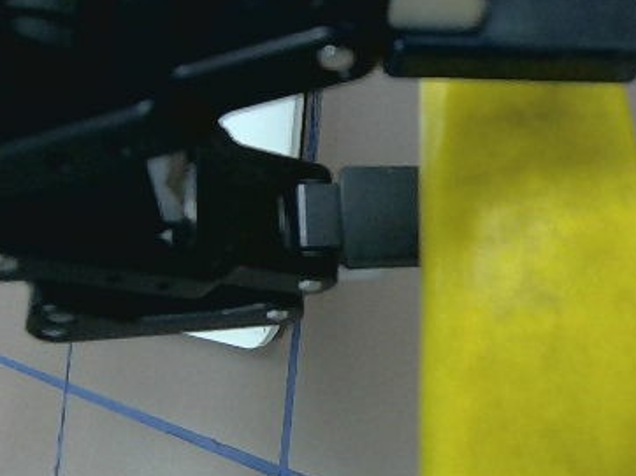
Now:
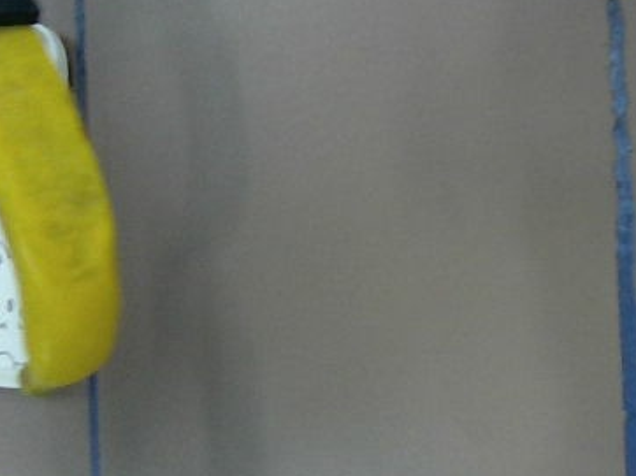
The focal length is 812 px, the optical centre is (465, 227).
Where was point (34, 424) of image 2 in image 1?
[237, 380]
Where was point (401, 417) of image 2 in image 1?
hidden
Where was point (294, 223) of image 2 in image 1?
hidden
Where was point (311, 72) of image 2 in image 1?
hidden
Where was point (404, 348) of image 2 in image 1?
out of view
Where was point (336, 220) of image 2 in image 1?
hidden
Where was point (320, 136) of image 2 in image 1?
hidden
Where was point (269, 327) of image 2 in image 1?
hidden
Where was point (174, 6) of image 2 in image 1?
out of view
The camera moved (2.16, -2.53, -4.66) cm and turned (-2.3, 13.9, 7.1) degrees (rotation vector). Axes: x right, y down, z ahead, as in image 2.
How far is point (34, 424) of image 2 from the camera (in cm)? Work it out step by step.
Same point in image 1: (237, 380)
Lens distortion: small
With the camera's turn undone = (237, 380) rotated by (2.3, -13.9, -7.1) degrees = (29, 403)
Disparity in y = 403 - 424 = -21 px
Pixels from centre = 403 - 227 = 176 px
Depth = (focal length × move down - pixels from centre × move ahead) / disparity = (812 × (-2.53) - 176 × (-4.66)) / (-21) = (-2054.36 - (-820.16)) / (-21) = -1234.2 / (-21) = 58.8 cm
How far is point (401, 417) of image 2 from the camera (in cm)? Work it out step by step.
Same point in image 1: hidden, so can't triangulate
Estimated depth ≈ 43.4 cm
